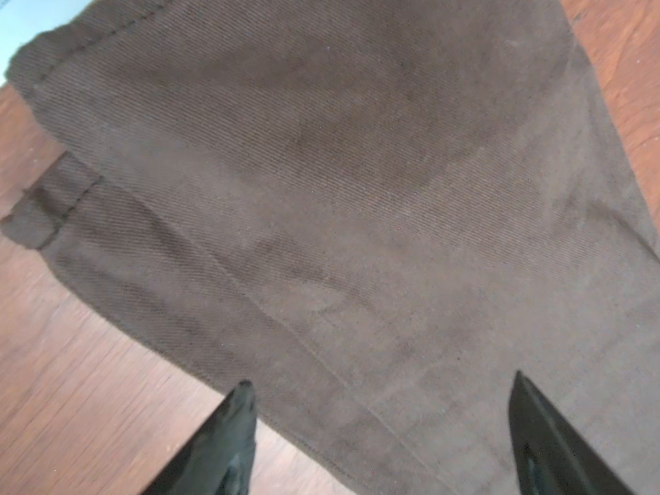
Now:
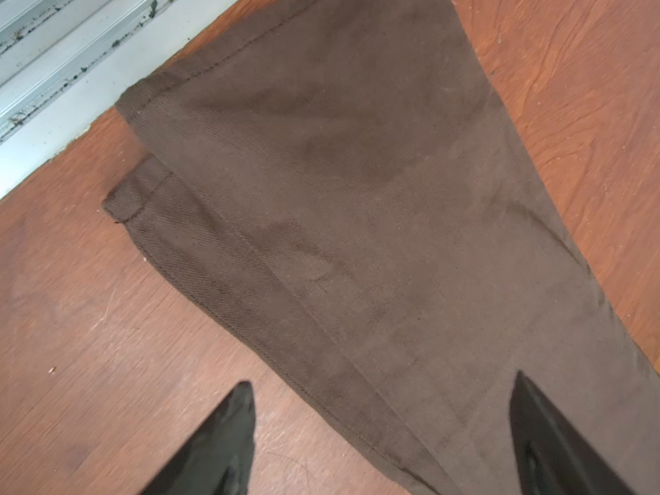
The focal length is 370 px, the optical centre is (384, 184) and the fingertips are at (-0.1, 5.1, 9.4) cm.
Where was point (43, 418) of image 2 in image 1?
out of view
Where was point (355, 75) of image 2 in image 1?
[376, 22]
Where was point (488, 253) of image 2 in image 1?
[557, 275]
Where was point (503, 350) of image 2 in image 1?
[562, 383]
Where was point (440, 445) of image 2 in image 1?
[478, 494]
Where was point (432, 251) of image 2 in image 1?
[481, 277]
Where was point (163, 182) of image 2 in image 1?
[88, 191]
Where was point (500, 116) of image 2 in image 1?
[585, 81]
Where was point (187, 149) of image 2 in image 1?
[118, 142]
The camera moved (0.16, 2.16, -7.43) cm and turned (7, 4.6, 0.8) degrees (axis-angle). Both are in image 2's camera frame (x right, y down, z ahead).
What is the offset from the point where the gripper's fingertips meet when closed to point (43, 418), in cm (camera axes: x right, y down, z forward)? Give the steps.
In image 1: out of view, so can't triangulate
Depth ≈ 19.4 cm
Right of the camera ≈ -18.0 cm
Down from the camera ≈ 11.5 cm
Offset = (right, down, depth) - fingertips = (-18.0, 11.5, 19.4) - (-0.1, 5.1, 9.4) = (-17.9, 6.4, 10.0) cm
Would closing now pinch that exact spot? no
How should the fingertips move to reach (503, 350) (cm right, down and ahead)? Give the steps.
In image 1: (562, 383)
Lens distortion: small
Without the rotation = (562, 383) rotated by (-7, -4.6, -0.8) degrees = (542, 434)
Parallax in y = 434 - 350 = 84 px
Pixels from centre = 434 - 184 = 250 px
Depth = (focal length · move down - pixels from centre · move ahead) / parallax = (370 · 2.16 - 250 · (-7.43)) / 84 = (799.2 - (-1857.5)) / 84 = 2656.7 / 84 = 31.6 cm
Right of the camera ≈ 10.2 cm
Down from the camera ≈ 13.3 cm
Offset = (right, down, depth) - fingertips = (10.2, 13.3, 31.6) - (-0.1, 5.1, 9.4) = (10.3, 8.2, 22.2) cm
Would closing now pinch that exact spot? no
